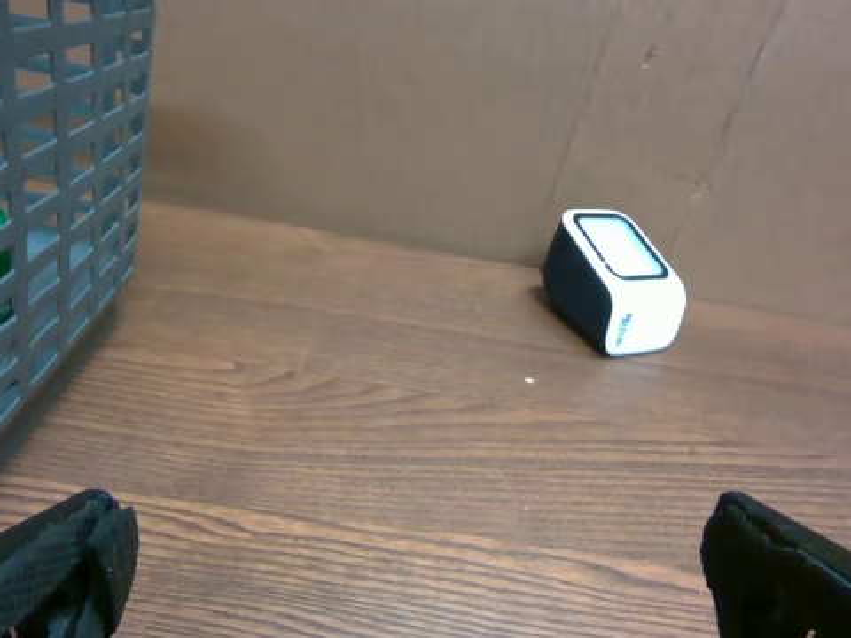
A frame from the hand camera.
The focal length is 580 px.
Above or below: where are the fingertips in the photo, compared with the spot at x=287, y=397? Below.
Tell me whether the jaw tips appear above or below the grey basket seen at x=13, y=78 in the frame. Below.
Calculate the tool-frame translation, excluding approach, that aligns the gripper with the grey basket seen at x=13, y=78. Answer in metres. 0.136 metres left, 0.060 metres up.
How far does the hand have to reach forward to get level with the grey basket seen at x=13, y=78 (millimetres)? Approx. 147 millimetres.
